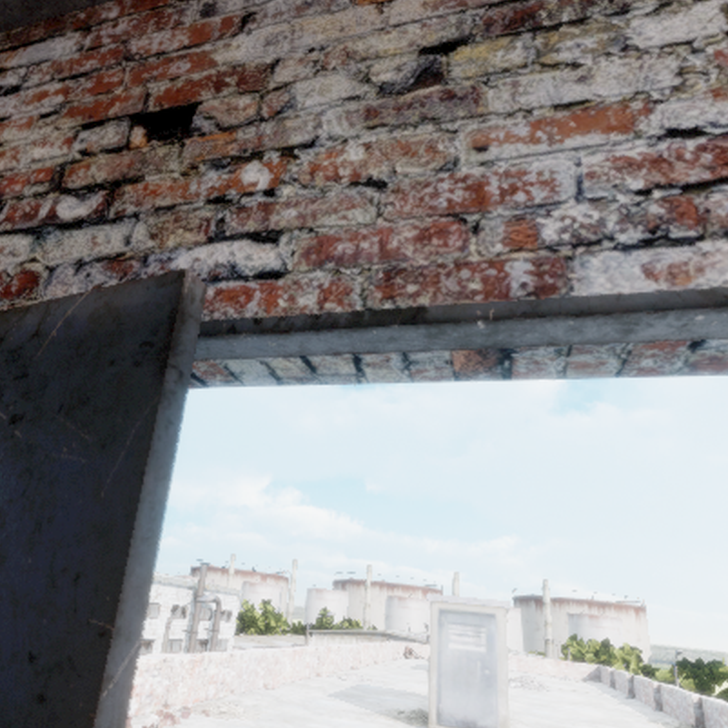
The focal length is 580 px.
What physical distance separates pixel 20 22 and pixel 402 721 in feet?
40.7

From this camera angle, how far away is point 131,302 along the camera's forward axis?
813 mm

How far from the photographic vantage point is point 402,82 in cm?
115

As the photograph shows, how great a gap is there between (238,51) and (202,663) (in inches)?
452

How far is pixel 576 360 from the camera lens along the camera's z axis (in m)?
1.08

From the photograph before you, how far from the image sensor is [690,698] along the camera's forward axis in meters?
15.5

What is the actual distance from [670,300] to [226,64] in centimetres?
103

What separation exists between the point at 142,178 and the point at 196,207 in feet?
0.59

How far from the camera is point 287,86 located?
4.00 feet

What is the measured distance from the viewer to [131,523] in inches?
25.7

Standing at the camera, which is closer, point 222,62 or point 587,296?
point 587,296

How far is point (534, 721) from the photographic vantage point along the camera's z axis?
13.4m

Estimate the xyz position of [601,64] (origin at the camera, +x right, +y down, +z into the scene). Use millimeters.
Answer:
(394, -506, 1057)

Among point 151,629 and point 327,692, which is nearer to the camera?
point 327,692

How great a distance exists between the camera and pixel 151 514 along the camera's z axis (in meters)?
0.68

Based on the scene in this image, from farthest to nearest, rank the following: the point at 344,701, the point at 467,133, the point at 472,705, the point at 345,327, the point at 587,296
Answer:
the point at 344,701, the point at 472,705, the point at 467,133, the point at 345,327, the point at 587,296

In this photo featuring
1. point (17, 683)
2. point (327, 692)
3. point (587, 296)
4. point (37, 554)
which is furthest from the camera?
point (327, 692)

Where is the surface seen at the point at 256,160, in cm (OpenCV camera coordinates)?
(-22, -40, 115)

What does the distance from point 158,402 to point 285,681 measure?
16.3 m

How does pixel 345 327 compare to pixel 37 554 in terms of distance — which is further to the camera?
pixel 345 327

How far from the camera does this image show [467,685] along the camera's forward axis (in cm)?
1061

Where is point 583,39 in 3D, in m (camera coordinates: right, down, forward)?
(0.38, -0.57, 1.09)

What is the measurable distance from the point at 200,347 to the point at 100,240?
1.17 feet
